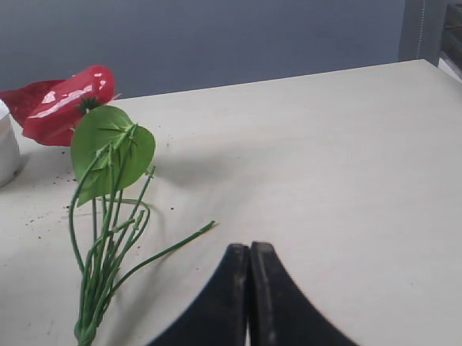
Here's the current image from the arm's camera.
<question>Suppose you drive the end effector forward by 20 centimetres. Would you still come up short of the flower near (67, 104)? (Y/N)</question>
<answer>Y</answer>
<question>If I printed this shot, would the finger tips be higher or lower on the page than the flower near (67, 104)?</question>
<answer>The finger tips are lower in the shot.</answer>
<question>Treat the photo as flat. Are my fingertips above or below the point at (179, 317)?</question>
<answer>The fingertips appear above the point at (179, 317) in the photo.</answer>
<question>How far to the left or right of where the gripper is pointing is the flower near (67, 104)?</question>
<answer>Looks like 19.7 centimetres left.</answer>
